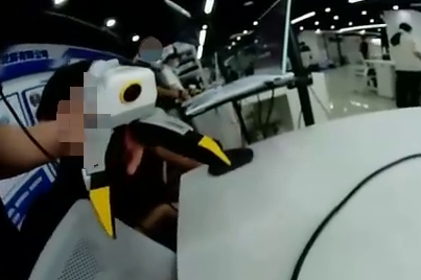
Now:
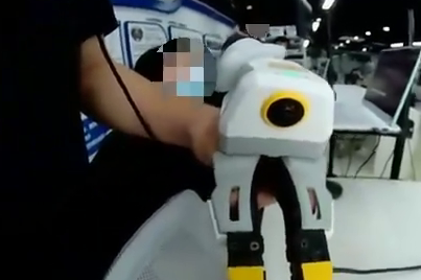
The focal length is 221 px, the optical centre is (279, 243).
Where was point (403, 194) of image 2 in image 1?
[321, 134]
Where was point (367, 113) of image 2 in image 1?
[259, 77]
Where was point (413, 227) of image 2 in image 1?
[341, 155]
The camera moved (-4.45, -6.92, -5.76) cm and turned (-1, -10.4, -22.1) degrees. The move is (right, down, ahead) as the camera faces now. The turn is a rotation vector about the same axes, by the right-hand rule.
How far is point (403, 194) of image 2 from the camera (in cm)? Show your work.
Match in image 1: (321, 134)
Lens distortion: too large to triangulate
Estimated depth ≈ 48.8 cm
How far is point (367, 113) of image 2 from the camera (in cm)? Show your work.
Match in image 1: (259, 77)
Lens distortion: too large to triangulate
Estimated depth ≈ 54.5 cm
